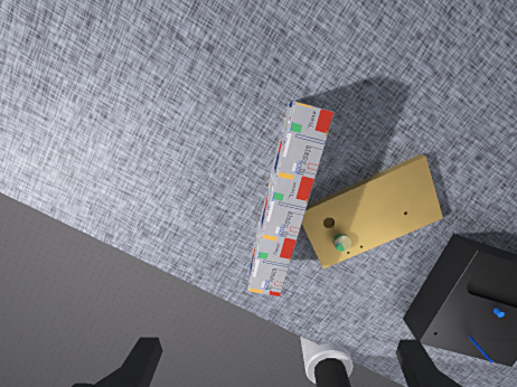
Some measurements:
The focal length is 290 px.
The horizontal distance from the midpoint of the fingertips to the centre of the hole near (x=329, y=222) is 112 millimetres.
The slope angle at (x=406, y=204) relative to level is 0°.
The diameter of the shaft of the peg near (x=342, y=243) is 26 millimetres.
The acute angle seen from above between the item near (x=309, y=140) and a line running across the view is 77°.
